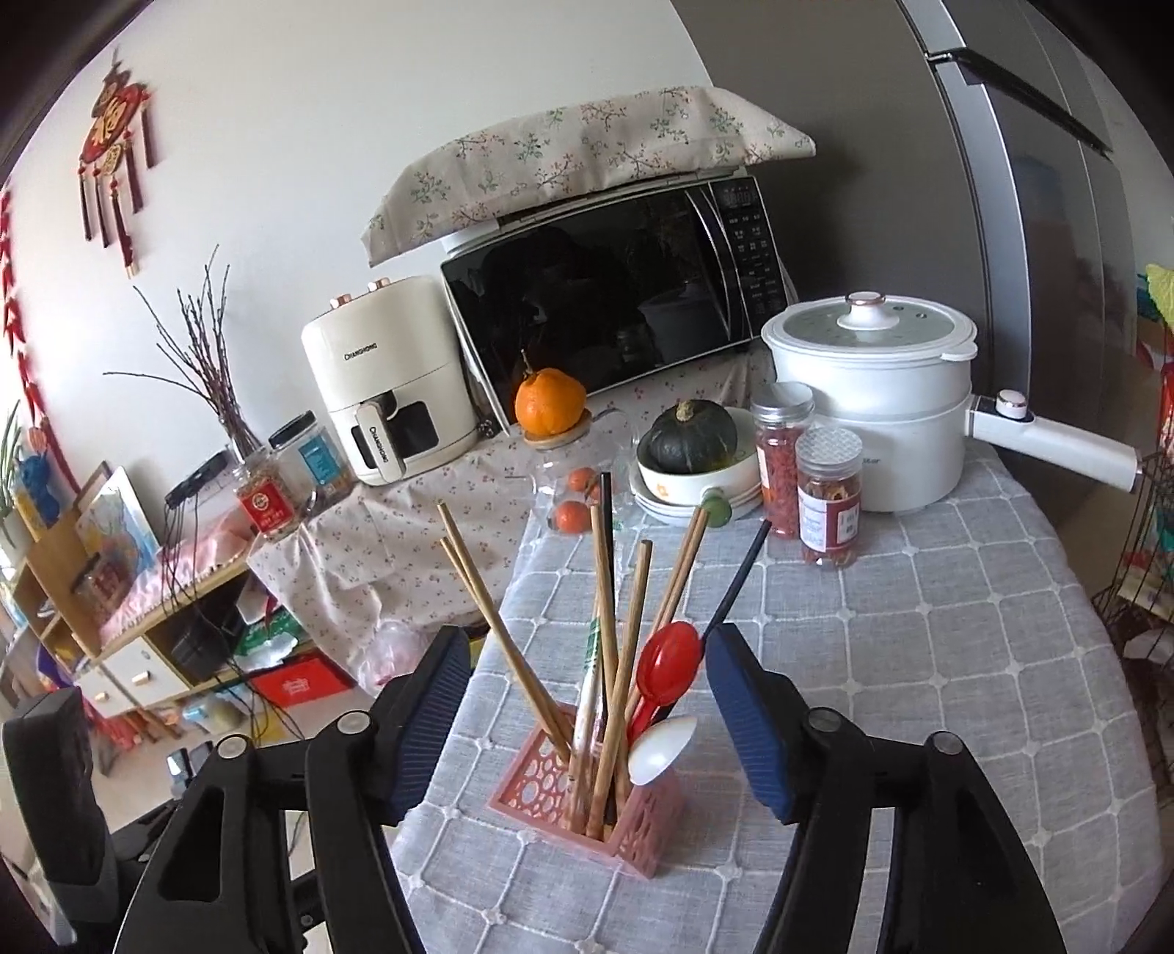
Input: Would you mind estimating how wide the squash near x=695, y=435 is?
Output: About 103 mm.
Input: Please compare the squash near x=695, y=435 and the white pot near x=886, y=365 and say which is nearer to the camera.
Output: The white pot.
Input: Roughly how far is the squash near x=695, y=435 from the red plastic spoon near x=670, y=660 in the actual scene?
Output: About 317 mm.
